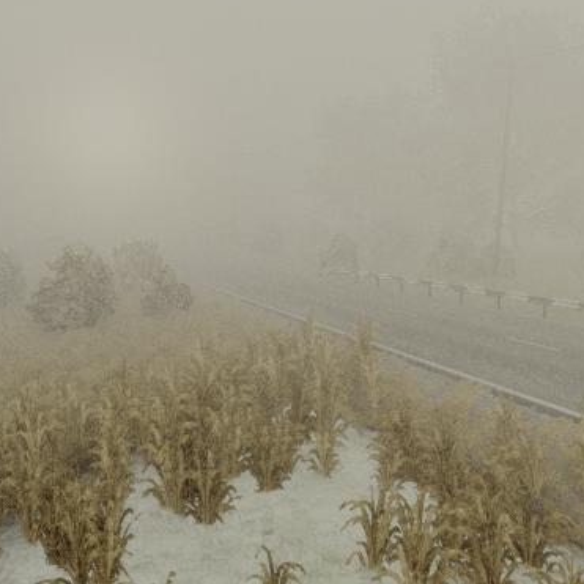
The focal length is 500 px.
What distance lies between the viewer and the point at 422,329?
764 inches

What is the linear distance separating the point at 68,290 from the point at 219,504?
593 inches

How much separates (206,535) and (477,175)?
3251 centimetres

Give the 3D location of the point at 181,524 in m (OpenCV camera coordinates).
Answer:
(-2.02, 4.15, 9.11)

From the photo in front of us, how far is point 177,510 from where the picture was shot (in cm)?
899

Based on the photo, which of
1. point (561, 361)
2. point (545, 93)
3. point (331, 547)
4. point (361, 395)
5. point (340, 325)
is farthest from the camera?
point (545, 93)

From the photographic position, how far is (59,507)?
7.17 m

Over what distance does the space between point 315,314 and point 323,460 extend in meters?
12.8

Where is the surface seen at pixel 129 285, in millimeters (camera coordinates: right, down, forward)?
(-10682, -423, 31773)

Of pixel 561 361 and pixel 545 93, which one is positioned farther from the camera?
pixel 545 93

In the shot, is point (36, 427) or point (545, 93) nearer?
point (36, 427)

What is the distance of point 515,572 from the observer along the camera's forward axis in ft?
26.5

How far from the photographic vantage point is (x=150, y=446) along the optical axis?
8.79 meters

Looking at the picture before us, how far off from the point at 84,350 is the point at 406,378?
37.7 ft

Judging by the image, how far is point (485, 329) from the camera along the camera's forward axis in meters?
19.1

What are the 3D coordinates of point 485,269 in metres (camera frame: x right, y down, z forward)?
(10.93, -1.40, 31.27)

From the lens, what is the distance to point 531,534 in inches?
309

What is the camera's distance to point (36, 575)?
763 cm

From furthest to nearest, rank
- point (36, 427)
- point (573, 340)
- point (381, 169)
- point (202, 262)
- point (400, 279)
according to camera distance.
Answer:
point (381, 169), point (202, 262), point (400, 279), point (573, 340), point (36, 427)

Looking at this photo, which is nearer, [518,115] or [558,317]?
[558,317]

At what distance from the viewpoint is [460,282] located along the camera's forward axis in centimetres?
3016

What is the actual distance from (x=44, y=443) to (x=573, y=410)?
11.3 meters
